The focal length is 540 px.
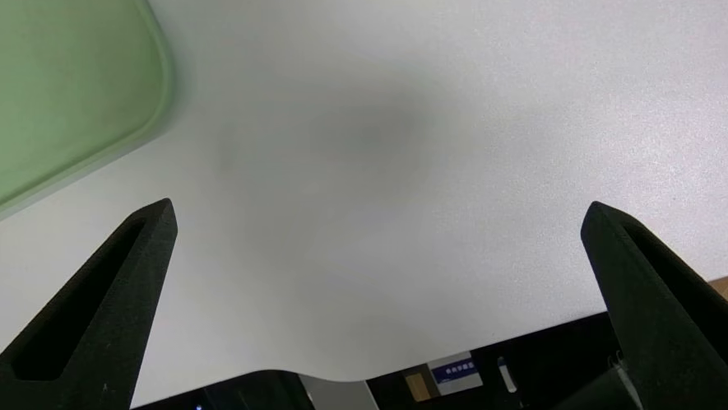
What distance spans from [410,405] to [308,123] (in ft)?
0.816

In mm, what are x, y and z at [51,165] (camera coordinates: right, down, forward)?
(-172, -22, 285)

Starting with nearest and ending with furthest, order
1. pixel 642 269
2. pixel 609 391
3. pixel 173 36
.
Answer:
pixel 642 269
pixel 609 391
pixel 173 36

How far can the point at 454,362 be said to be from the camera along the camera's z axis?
0.391 meters

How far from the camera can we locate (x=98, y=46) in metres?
0.263

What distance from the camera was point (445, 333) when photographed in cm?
27.4

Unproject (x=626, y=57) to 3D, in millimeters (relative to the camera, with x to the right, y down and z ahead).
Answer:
(107, -60, 229)

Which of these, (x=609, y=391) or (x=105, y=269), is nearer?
(x=105, y=269)

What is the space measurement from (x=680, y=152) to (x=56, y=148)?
304mm

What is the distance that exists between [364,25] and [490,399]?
28.6cm

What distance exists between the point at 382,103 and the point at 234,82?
2.83 inches

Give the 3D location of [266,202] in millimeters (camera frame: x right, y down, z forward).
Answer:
(-50, -1, 271)

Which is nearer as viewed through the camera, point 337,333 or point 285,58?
point 285,58

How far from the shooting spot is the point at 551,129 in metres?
0.241

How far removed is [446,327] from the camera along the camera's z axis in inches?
10.75

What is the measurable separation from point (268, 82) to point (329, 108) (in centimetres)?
3.2

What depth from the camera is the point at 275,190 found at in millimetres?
269

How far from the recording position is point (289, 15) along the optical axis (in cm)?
24.6

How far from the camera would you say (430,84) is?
0.801 feet

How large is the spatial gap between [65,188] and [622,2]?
287 mm

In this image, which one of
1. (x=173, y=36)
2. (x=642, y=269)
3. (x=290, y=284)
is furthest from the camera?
(x=290, y=284)

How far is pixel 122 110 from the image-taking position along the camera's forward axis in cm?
27.0

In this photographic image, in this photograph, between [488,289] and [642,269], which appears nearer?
[642,269]
